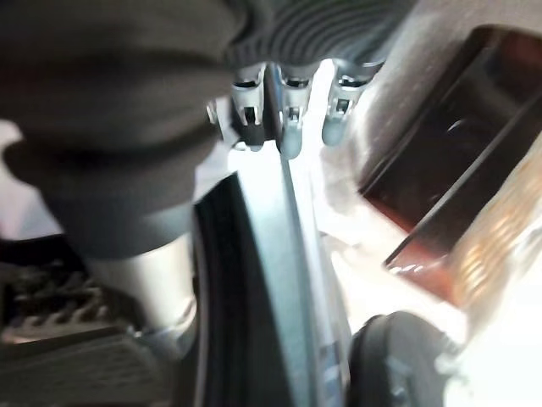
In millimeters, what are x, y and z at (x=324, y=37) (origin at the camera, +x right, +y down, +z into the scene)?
(16, -42, 64)

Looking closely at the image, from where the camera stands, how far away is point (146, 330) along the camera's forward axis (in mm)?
95

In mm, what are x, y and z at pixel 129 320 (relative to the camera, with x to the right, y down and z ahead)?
(-45, 36, 93)

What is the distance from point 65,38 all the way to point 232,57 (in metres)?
0.04

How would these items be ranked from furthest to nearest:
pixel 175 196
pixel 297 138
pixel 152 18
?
pixel 297 138
pixel 175 196
pixel 152 18

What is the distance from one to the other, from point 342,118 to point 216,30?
0.10 meters

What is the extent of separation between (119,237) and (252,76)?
0.09 metres

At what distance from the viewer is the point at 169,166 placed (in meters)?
0.06

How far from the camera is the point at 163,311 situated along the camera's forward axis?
91mm

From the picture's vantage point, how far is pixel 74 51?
0.138 ft

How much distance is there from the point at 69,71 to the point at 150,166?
0.83 inches

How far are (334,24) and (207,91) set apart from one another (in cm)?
3.2

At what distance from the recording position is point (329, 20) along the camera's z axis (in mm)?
59

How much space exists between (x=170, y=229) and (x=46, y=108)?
3.7 cm

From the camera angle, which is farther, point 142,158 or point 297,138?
point 297,138

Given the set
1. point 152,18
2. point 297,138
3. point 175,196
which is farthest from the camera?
point 297,138

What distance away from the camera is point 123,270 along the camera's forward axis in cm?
7.6

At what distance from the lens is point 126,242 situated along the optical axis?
0.07 metres

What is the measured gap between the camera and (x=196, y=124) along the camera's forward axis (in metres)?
0.06

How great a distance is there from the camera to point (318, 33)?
0.204 feet

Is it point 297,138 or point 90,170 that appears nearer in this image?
point 90,170

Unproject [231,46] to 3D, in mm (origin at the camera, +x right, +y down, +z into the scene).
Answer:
(-6, -39, 61)

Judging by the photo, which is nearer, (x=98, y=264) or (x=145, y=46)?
(x=145, y=46)
